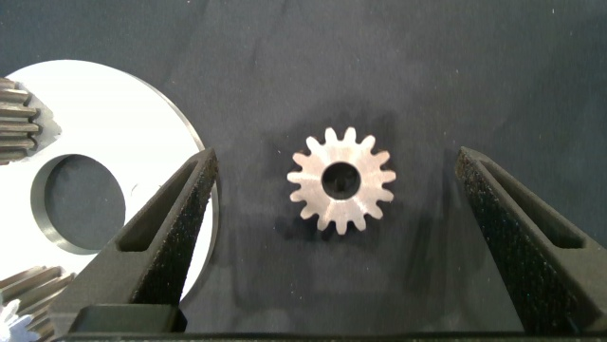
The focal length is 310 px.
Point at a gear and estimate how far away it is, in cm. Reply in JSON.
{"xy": [342, 177], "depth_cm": 14.4}
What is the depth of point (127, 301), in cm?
6.3
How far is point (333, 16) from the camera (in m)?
0.136
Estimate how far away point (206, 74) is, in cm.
14.5
